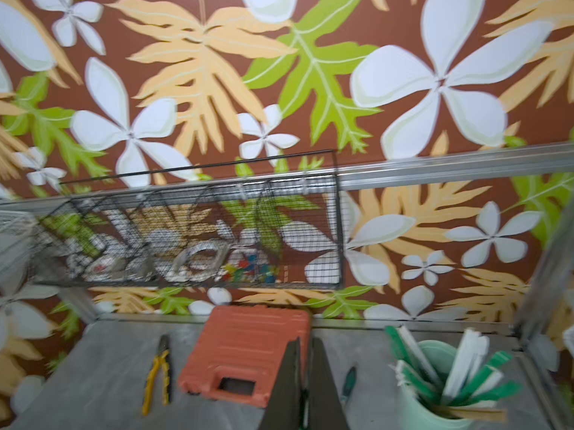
Query: What is the distance between the camera and the point at <344, 68> in m? No need to be exact.
Result: 0.34 m.
Query: How far from the camera would you say the point at <31, 132> is in m? No need to be exact.
Result: 0.50 m.
Query: Range to the point at <245, 361> in m? No need to be exact.
Result: 0.55 m.
Query: From this vantage point, how far off is the point at <460, 247> in m? No need to be exact.
Result: 0.47 m.
